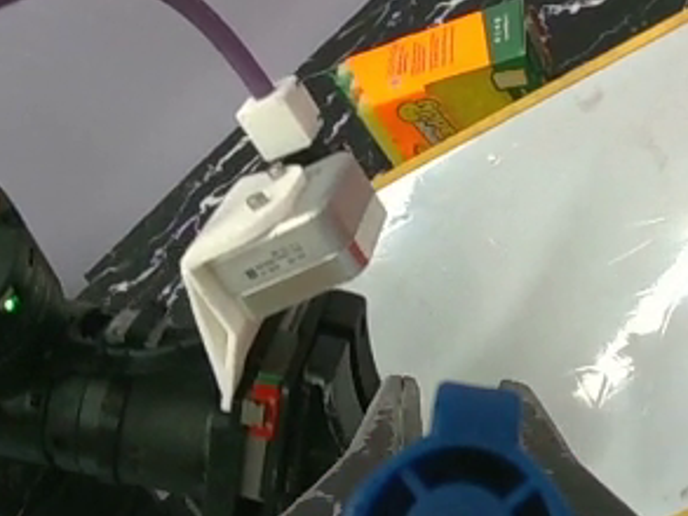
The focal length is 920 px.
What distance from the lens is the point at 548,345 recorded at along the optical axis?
450mm

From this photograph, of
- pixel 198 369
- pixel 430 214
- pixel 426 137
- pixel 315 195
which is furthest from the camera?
pixel 426 137

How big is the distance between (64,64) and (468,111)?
366mm

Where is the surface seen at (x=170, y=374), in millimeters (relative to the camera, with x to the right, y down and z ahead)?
(-55, 38, 308)

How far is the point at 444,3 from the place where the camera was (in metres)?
0.814

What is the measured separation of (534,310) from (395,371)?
0.083 meters

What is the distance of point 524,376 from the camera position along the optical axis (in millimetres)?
454

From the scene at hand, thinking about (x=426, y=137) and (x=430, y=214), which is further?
(x=426, y=137)

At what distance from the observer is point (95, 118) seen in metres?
0.835

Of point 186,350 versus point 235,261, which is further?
point 186,350

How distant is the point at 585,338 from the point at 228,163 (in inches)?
18.58

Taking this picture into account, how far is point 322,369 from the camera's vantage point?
29.0 cm

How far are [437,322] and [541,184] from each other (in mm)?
90

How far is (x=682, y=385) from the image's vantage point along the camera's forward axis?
1.370ft

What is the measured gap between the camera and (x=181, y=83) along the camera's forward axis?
33.91 inches

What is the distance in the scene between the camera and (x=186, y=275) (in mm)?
259

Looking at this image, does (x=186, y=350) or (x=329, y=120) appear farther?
(x=329, y=120)

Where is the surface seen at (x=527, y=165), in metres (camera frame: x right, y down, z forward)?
(0.092, -0.046, 0.455)

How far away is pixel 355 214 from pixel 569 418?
8.99 inches

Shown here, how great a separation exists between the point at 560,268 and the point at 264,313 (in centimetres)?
22.1

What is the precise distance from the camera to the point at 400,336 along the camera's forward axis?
1.596 feet

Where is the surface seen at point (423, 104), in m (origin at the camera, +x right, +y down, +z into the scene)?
(0.056, -0.105, 0.632)

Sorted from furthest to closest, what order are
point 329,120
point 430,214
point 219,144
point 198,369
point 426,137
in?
point 219,144
point 329,120
point 426,137
point 430,214
point 198,369
